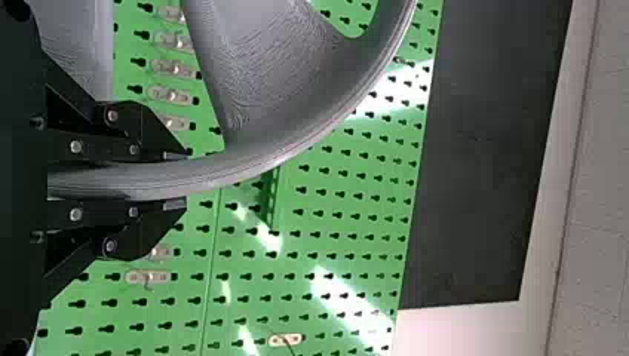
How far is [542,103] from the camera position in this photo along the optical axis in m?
1.11

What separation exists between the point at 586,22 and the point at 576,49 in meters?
0.12

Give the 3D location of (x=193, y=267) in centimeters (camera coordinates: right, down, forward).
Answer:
(-24.6, 17.5, 64.2)

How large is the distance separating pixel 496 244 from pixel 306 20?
1166mm

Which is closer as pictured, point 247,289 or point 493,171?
point 247,289

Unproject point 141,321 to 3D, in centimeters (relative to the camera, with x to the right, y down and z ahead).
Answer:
(-33.5, 27.0, 61.0)

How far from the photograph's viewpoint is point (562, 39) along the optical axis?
1.12 metres

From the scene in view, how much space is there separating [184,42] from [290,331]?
65.3 centimetres

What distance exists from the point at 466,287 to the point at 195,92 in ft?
3.30

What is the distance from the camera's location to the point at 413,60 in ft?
2.67

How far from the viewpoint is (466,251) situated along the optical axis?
1.04 metres

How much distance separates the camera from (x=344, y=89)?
145mm

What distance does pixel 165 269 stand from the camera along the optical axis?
62.2 centimetres

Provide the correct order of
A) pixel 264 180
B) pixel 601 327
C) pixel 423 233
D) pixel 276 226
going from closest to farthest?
1. pixel 276 226
2. pixel 264 180
3. pixel 423 233
4. pixel 601 327

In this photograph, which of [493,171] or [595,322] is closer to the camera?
[493,171]

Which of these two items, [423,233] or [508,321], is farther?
[508,321]

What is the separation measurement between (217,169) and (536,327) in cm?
156.3

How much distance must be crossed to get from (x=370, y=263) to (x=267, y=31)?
0.74 m

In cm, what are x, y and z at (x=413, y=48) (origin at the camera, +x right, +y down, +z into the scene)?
(24.6, -33.8, 81.0)

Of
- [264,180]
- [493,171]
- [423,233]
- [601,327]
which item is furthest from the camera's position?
[601,327]

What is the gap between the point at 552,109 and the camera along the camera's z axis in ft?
3.73

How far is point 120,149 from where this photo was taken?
109mm

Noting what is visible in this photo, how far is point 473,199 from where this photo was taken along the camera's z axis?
3.390ft
